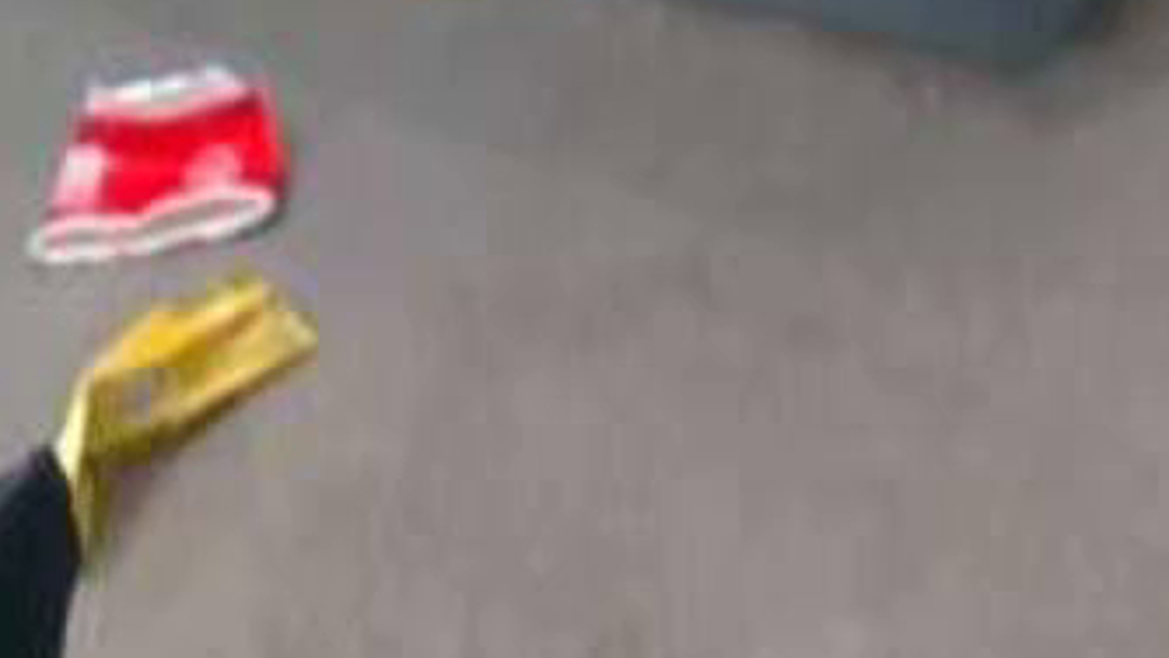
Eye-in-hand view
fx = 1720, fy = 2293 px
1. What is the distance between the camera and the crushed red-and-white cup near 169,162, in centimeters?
106.7 centimeters
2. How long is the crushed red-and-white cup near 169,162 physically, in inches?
5.8 inches
